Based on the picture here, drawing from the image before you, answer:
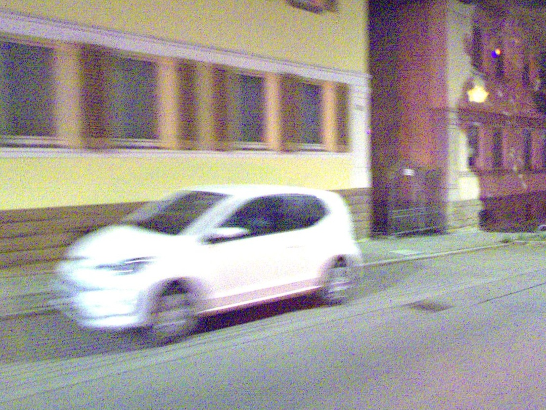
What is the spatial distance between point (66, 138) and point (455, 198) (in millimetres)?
11250

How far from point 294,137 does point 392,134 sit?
6.64 metres

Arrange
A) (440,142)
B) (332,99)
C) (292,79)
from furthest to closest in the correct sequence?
(440,142) → (332,99) → (292,79)

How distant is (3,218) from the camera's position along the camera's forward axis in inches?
268

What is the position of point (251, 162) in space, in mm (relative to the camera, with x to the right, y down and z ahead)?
(-421, -807, 9664)

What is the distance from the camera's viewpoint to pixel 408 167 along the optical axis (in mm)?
13388

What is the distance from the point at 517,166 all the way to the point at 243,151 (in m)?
12.1

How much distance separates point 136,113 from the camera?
28.1 feet

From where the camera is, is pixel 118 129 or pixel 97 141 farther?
pixel 118 129

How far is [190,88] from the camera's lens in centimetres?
864

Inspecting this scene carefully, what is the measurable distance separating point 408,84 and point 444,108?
1452mm

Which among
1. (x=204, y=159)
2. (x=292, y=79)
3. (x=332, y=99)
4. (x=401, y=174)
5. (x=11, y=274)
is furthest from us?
(x=401, y=174)

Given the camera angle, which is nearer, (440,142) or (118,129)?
(118,129)

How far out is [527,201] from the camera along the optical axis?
58.8ft

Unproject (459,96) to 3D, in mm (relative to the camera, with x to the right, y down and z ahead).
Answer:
(5641, -3139, 14715)

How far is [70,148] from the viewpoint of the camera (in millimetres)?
7410

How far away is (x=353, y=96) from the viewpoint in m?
11.6

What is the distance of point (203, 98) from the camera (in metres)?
8.92

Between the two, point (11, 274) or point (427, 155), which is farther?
point (427, 155)

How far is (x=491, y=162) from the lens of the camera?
646 inches

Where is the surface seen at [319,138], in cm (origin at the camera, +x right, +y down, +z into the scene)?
(108, -147, 1132)

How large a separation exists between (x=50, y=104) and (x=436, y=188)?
11116 millimetres

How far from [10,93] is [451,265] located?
26.6ft
